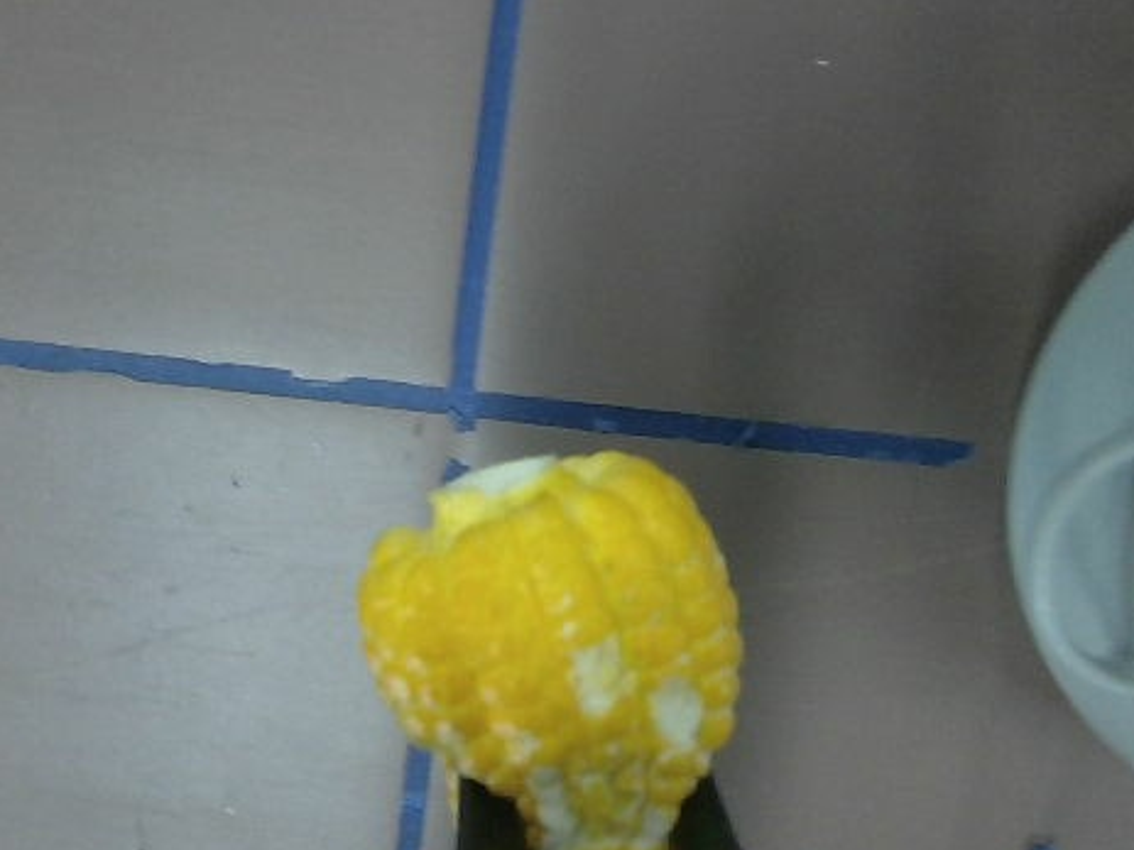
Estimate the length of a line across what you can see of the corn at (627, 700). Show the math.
Actual span: about 3.6 cm
Opposite edges: (478, 778), (739, 642)
Span in pixels = sqrt((739 - 478)^2 + (778 - 642)^2) = 294 px
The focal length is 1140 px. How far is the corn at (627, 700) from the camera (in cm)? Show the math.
Distance = focal length * actual span / span in pixels = 1140 * 3.6 / 294 = 14.0 cm
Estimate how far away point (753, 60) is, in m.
0.39
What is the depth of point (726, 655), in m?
0.14
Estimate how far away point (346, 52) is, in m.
0.39
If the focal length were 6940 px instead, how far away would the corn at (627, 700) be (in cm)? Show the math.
Distance = focal length * actual span / span in pixels = 6940 * 3.6 / 294 = 85.0 cm
